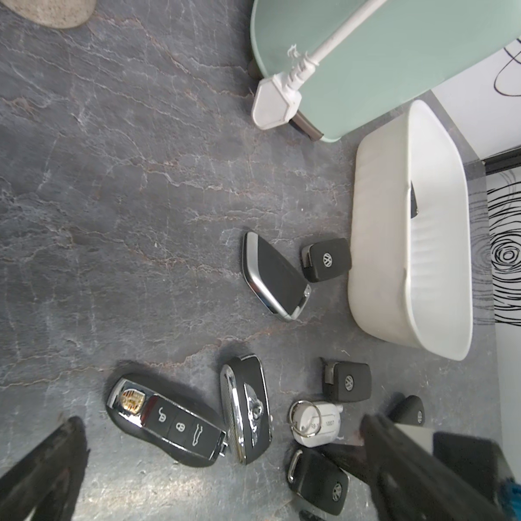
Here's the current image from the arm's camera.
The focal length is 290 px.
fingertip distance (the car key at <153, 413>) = 8.0 cm
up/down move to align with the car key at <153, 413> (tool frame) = down 5.3 cm
